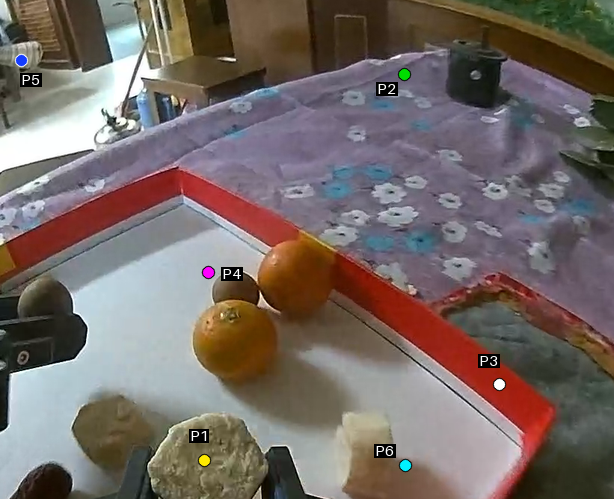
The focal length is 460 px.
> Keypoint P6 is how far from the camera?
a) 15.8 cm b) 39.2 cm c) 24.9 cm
a
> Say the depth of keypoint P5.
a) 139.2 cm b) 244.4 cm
b
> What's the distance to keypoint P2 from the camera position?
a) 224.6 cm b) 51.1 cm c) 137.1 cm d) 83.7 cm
b
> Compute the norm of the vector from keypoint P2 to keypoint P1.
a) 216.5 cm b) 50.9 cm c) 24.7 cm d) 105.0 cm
b
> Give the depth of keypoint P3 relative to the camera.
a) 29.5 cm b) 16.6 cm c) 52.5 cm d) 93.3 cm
b
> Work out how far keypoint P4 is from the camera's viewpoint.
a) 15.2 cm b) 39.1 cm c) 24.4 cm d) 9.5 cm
c
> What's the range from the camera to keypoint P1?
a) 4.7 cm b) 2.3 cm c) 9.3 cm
c
